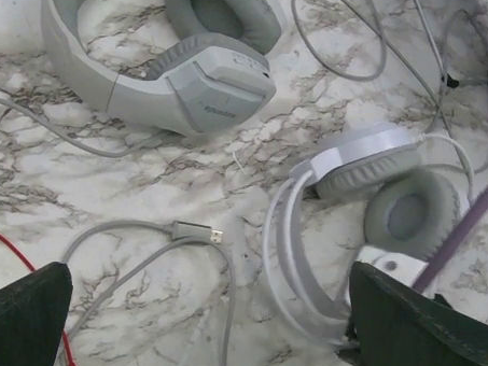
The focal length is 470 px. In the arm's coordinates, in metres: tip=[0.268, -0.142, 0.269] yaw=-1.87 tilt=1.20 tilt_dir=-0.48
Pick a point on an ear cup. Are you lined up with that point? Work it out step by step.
Ear cup: pixel (215, 3)
Where the gripper would land if it went straight down: (85, 319)
Error right in the image ≈ 0.080 m
Error up in the image ≈ 0.275 m
Image right, in the arm's axes = (cos(yaw), sin(yaw)) = (cos(-1.87), sin(-1.87)) = (-0.295, -0.956)
Image up, in the arm's axes = (-sin(yaw), cos(yaw)) = (0.956, -0.295)
Move = error right × image right + error up × image up = 0.080 × (-0.295, -0.956) + 0.275 × (0.956, -0.295) = (0.239, -0.158) m
New position = tip + move = (0.268, -0.142) + (0.239, -0.158) = (0.507, -0.300) m
Distance to move = √(0.239² + (-0.158)²) = 0.287 m
Lined up (within 0.02 m)? 0.287 ≥ 0.02, so no
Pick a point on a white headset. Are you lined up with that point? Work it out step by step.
White headset: pixel (206, 86)
Where the gripper would land if it went straight down: (85, 319)
Error right in the image ≈ 0.062 m
Error up in the image ≈ 0.174 m
Image right, in the arm's axes = (cos(yaw), sin(yaw)) = (cos(-1.87), sin(-1.87)) = (-0.295, -0.956)
Image up, in the arm's axes = (-sin(yaw), cos(yaw)) = (0.956, -0.295)
Move = error right × image right + error up × image up = 0.062 × (-0.295, -0.956) + 0.174 × (0.956, -0.295) = (0.148, -0.111) m
New position = tip + move = (0.268, -0.142) + (0.148, -0.111) = (0.416, -0.253) m
Distance to move = √(0.148² + (-0.111)²) = 0.185 m
Lined up (within 0.02 m)? 0.185 ≥ 0.02, so no
